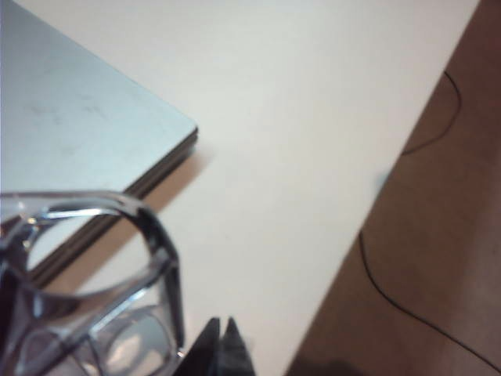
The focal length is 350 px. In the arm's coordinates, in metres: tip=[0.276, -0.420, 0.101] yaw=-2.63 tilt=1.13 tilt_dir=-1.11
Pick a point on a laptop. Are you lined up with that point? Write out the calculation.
Laptop: at (82, 128)
Spot straight below the gripper: (216, 372)
Offset right in the image ≈ -0.076 m
Offset up in the image ≈ 0.103 m
Image right, in the arm's axes = (cos(yaw), sin(yaw)) = (cos(-2.63), sin(-2.63)) = (-0.872, -0.490)
Image up, in the arm's axes = (-sin(yaw), cos(yaw)) = (0.490, -0.872)
Move = offset right × image right + offset up × image up = -0.076 × (-0.872, -0.490) + 0.103 × (0.490, -0.872) = (0.117, -0.053) m
Target = tip + move = (0.276, -0.420) + (0.117, -0.053) = (0.393, -0.473) m
Distance to move = √(0.117² + (-0.053)²) = 0.128 m
Lined up (within 0.02 m)? 0.128 ≥ 0.02, so no
